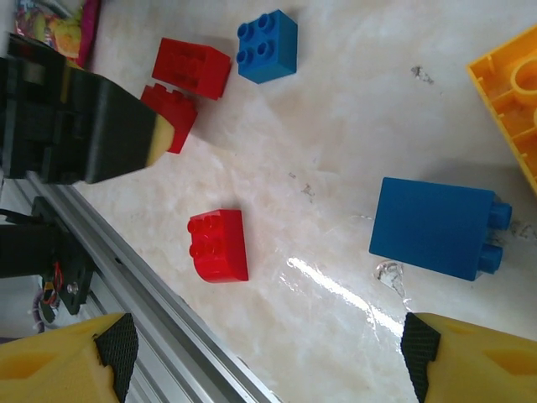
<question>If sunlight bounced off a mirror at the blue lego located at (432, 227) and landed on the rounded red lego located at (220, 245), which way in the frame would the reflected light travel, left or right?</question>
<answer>Left</answer>
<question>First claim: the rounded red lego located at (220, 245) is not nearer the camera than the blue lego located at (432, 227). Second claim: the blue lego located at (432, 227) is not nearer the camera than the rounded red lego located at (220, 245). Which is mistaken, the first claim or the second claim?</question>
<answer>The second claim</answer>
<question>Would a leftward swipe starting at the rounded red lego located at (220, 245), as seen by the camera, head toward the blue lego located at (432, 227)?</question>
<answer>No</answer>
